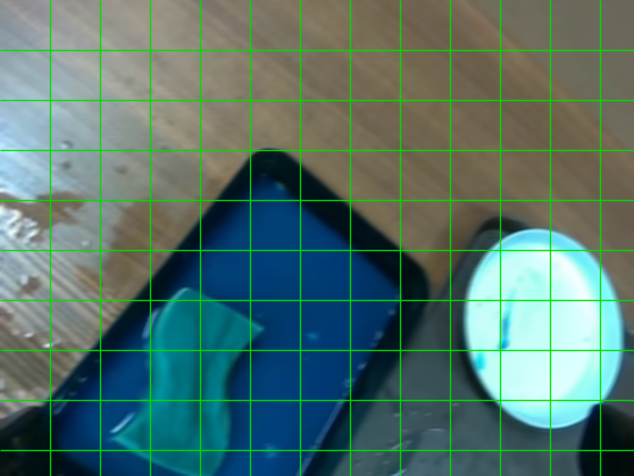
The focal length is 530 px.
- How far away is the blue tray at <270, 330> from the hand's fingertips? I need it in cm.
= 32.4
